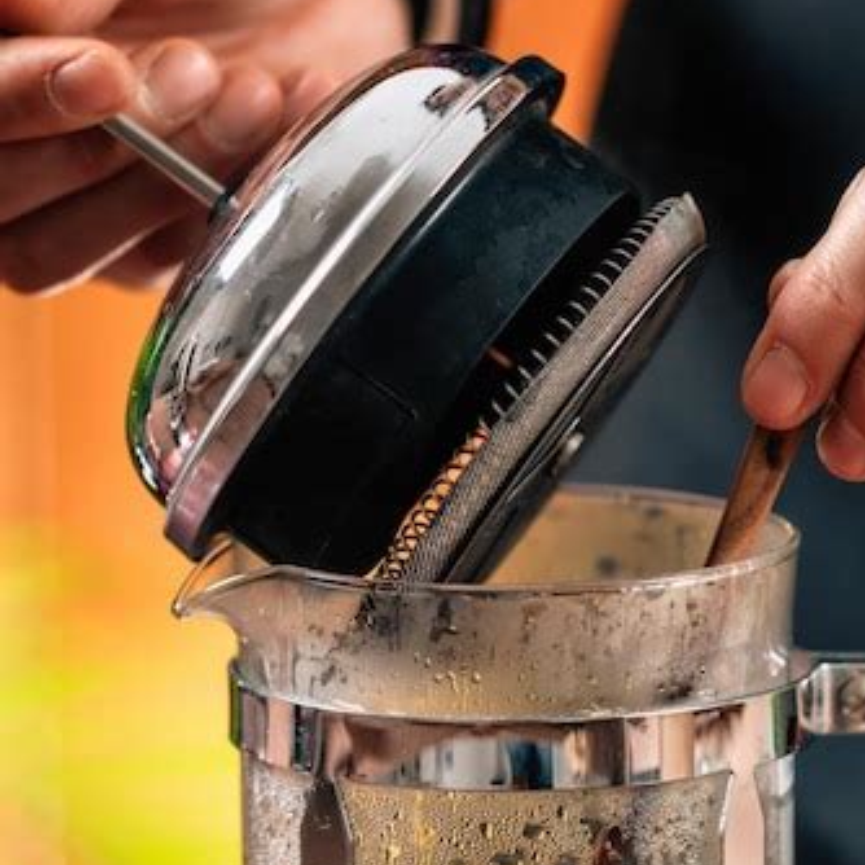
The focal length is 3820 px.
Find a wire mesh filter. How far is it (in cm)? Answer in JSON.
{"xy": [550, 402], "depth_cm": 63.5}
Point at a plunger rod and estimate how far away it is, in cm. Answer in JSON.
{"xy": [169, 161], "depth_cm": 71.3}
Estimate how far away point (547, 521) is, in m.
0.746
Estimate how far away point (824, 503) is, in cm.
90.9
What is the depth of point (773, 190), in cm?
90.9
